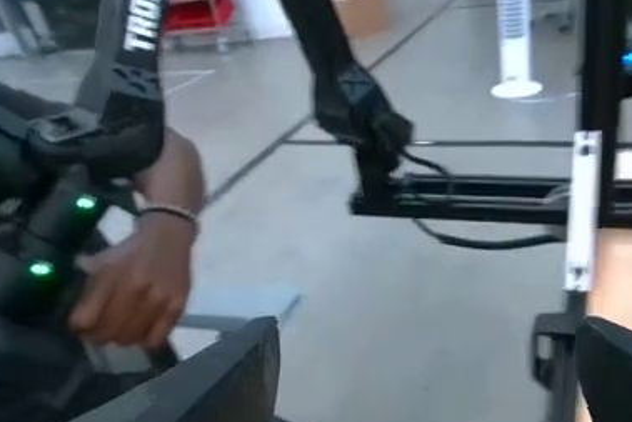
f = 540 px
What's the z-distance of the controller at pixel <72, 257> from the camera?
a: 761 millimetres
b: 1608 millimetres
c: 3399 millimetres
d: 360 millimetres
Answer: d
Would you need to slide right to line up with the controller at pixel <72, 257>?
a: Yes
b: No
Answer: b
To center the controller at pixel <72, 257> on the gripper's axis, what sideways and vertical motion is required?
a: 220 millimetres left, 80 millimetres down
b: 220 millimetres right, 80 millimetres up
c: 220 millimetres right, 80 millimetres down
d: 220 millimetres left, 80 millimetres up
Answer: a
